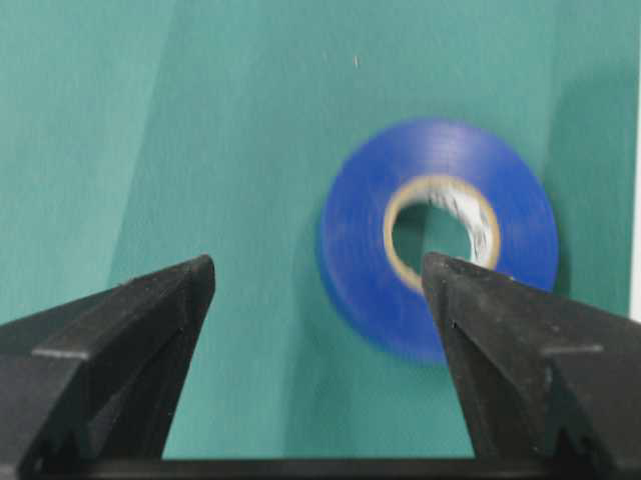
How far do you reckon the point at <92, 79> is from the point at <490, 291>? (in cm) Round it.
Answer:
16 cm
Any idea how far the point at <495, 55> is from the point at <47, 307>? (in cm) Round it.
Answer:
18 cm
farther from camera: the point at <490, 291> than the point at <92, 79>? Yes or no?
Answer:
No
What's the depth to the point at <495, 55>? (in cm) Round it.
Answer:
24 cm
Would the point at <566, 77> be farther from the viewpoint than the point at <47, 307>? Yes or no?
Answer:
Yes
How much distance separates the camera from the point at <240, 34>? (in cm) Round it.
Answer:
23 cm
